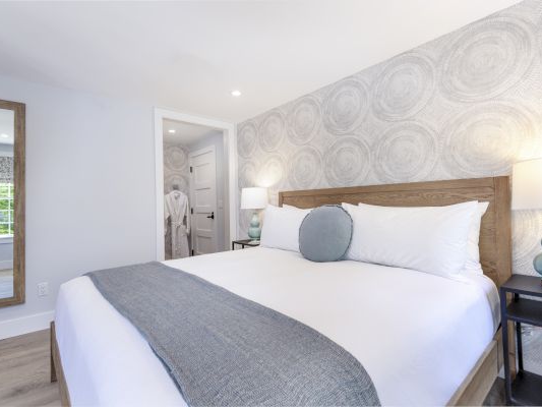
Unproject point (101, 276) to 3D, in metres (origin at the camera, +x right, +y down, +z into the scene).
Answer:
(-1.05, 0.45, 1.66)

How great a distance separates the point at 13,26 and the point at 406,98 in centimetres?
281

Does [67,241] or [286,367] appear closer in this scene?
[286,367]

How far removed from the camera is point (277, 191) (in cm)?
340

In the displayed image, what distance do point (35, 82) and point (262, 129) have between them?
7.72 ft

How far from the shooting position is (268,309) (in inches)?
41.4

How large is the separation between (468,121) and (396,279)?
4.11ft

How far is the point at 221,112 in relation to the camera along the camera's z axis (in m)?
3.48

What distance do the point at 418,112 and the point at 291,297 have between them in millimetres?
1771

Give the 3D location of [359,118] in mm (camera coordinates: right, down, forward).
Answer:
(801, -771, 2484)

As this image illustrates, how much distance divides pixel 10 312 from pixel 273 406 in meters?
3.02

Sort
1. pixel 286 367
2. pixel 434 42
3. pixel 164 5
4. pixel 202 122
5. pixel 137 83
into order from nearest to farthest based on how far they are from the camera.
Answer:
pixel 286 367, pixel 164 5, pixel 434 42, pixel 137 83, pixel 202 122

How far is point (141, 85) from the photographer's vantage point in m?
2.67

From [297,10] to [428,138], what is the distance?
51.1 inches

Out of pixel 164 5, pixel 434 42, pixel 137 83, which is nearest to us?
pixel 164 5

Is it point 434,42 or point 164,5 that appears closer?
point 164,5

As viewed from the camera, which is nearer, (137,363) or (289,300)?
(137,363)

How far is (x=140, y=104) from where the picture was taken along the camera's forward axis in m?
3.12

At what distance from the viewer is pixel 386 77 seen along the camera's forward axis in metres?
2.29

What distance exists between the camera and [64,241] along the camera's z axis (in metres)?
2.66

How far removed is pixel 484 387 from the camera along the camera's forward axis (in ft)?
4.49

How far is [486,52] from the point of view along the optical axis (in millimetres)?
1801

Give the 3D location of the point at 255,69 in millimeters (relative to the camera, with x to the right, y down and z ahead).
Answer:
(-138, -1190, 2420)
